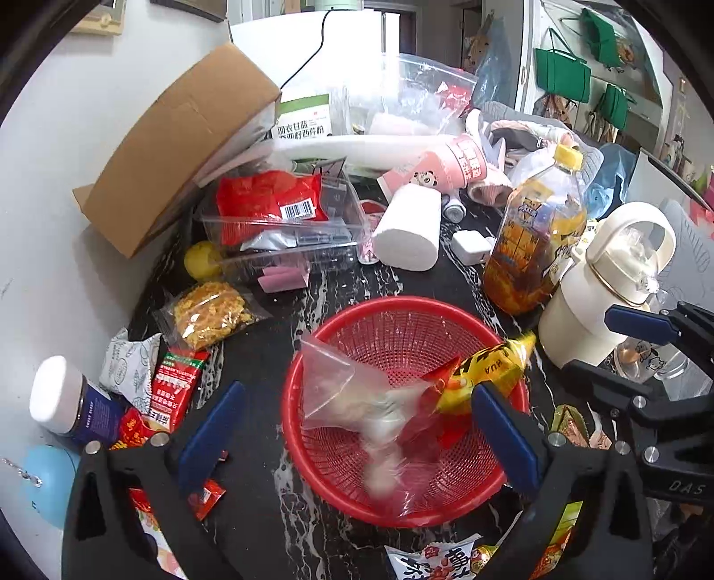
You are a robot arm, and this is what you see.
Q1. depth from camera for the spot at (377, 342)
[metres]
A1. 0.243 m

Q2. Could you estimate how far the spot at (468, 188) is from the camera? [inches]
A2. 17.4 in

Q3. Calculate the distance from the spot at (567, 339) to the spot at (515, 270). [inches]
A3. 3.6 in

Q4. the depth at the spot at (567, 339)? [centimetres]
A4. 20.9 cm

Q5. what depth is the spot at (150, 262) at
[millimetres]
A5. 369 mm

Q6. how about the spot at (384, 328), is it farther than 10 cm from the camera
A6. yes

